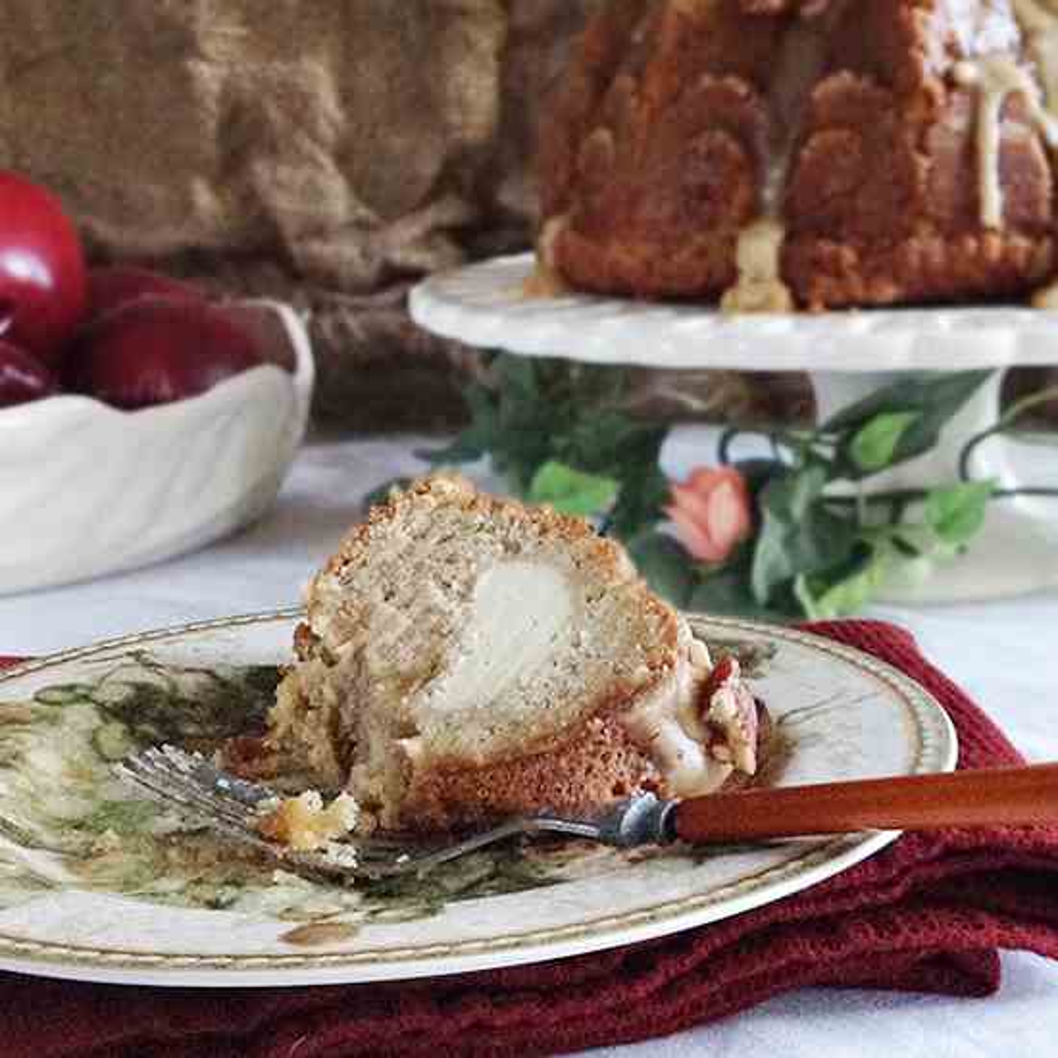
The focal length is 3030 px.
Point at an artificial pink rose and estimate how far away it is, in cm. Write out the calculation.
Pixel: (712, 512)
Edge pixels: (708, 560), (716, 468)
Span in the image = √((716 - 708)² + (560 - 468)²) = 92 px
Actual span ≈ 2.7 cm
Depth = focal length · actual span / span in the image = 3030 · 2.7 / 92 = 88.9 cm
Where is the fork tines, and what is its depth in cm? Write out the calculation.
Pixel: (195, 791)
Edge pixels: (127, 756), (281, 851)
Span in the image = √((281 - 127)² + (851 - 756)²) = 181 px
Actual span ≈ 4.0 cm
Depth = focal length · actual span / span in the image = 3030 · 4.0 / 181 = 67.0 cm
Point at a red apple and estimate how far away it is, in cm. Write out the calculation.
Pixel: (158, 352)
Edge pixels: (70, 364), (252, 339)
Span in the image = √((252 - 70)² + (364 - 339)²) = 184 px
Actual span ≈ 5.9 cm
Depth = focal length · actual span / span in the image = 3030 · 5.9 / 184 = 97.2 cm
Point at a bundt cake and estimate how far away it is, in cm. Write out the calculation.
Pixel: (499, 672)
Edge pixels: (299, 637), (756, 710)
Span in the image = √((756 - 299)² + (710 - 637)²) = 463 px
Actual span ≈ 10.3 cm
Depth = focal length · actual span / span in the image = 3030 · 10.3 / 463 = 67.4 cm
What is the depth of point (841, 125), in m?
0.881
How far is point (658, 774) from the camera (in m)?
0.656
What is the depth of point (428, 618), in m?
0.690
